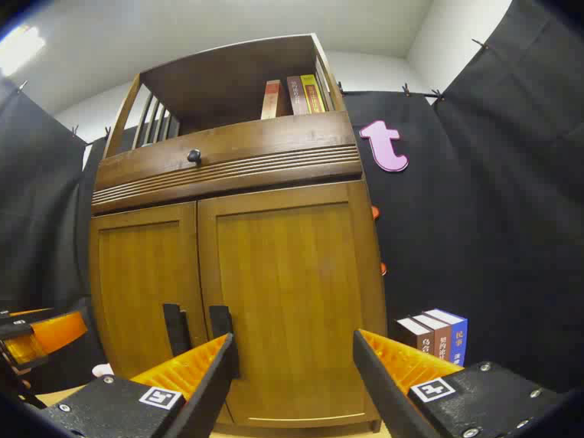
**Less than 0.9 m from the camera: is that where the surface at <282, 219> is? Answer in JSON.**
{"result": true}

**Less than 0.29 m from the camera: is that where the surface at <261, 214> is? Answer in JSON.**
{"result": false}

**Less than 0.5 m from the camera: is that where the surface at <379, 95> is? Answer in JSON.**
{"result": false}

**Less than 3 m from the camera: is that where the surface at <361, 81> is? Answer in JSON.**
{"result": true}

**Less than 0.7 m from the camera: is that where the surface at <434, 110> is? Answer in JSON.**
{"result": false}

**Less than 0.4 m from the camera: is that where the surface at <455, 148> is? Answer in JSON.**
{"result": false}

